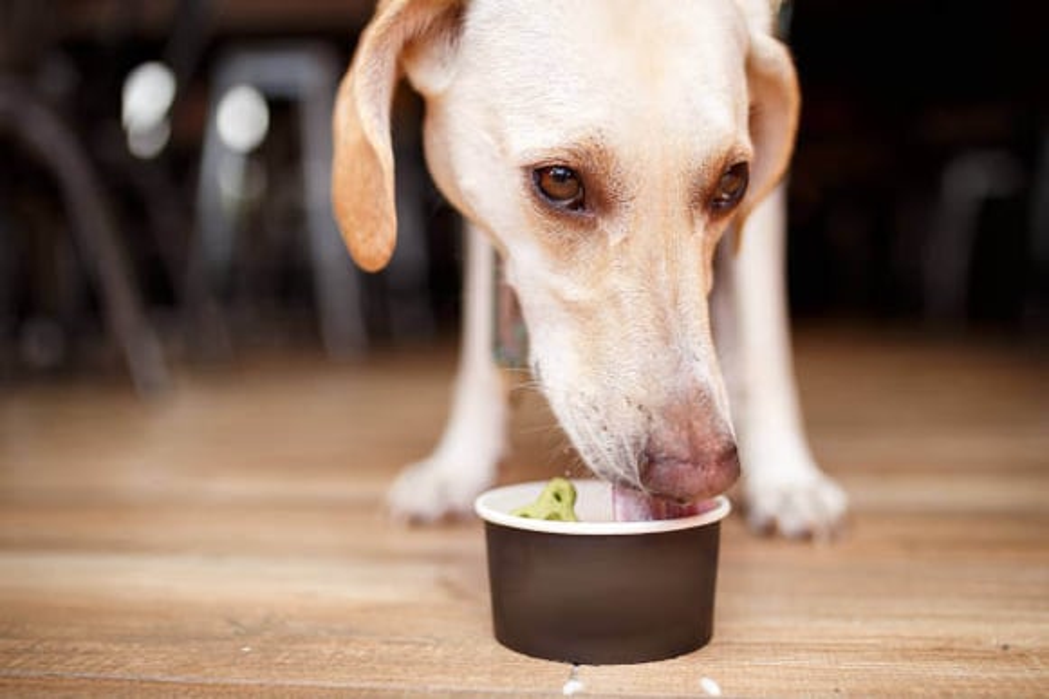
depth to the black cup at column 600, row 578 = 74.5 cm
distance from camera to the cup rim at column 587, row 492 = 83.6 cm
estimated depth of the surface at column 365, row 176 = 86.4 cm
depth at the surface at column 468, row 120 = 89.6 cm
distance from camera to the surface at column 520, row 194 = 85.9 cm
range to the surface at column 627, row 304 = 82.1 cm
